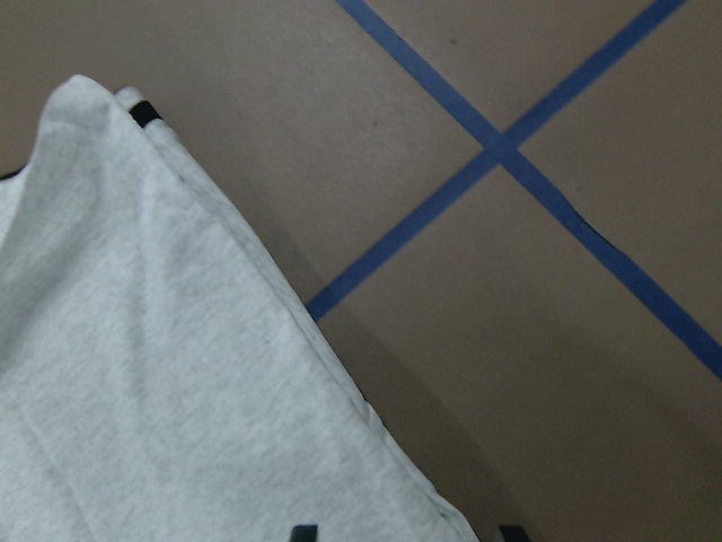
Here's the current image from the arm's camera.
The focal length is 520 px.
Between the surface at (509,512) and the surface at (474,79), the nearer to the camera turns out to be the surface at (509,512).
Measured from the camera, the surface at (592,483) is 211 mm away.
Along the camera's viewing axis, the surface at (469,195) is 242 mm out.
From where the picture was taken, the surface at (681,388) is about 210 mm away.
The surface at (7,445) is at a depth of 269 mm.
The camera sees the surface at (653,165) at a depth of 227 mm.
